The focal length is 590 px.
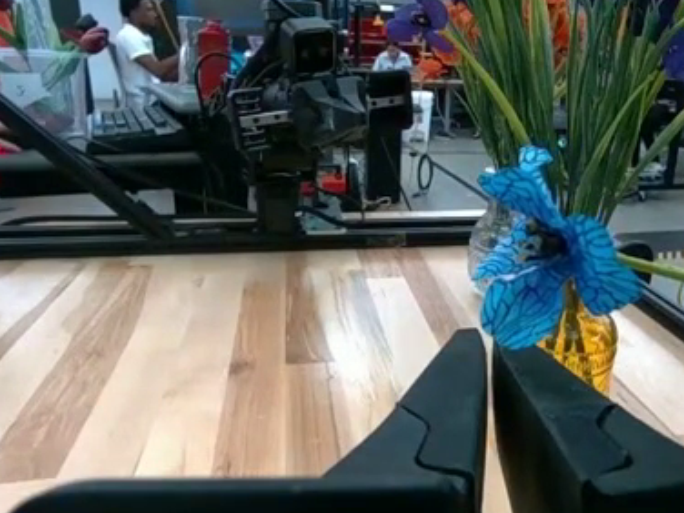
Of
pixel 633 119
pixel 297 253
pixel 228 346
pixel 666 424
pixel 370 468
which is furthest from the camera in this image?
pixel 297 253

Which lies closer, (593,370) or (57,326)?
(593,370)

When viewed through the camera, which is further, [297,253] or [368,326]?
[297,253]

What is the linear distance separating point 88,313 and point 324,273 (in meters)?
0.237

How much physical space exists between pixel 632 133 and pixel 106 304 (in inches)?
20.01

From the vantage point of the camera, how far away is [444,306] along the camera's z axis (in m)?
0.579

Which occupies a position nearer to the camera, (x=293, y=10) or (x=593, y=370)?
(x=593, y=370)

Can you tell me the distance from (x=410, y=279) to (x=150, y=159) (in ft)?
2.353

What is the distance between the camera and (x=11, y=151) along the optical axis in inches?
44.04

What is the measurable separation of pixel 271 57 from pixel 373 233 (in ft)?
0.841

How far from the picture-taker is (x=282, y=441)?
388mm

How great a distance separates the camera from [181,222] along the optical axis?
31.22 inches

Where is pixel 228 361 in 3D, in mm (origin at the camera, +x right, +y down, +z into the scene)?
(-89, 84, 490)

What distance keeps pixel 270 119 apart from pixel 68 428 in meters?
0.330

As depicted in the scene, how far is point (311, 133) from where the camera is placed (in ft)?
1.903

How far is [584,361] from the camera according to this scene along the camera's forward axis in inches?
12.24

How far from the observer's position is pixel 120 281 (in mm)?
668

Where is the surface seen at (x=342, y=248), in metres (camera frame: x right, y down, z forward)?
(0.004, -0.011, 0.776)

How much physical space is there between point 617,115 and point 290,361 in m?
0.318

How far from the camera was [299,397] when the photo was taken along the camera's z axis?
0.434 meters

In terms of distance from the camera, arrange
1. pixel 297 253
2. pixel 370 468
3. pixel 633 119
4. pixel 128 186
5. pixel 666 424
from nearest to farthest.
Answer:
pixel 370 468, pixel 633 119, pixel 666 424, pixel 297 253, pixel 128 186

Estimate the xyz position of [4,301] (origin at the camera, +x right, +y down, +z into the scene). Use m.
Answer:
(-0.325, 0.043, 0.626)

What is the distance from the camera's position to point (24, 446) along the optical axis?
15.57 inches
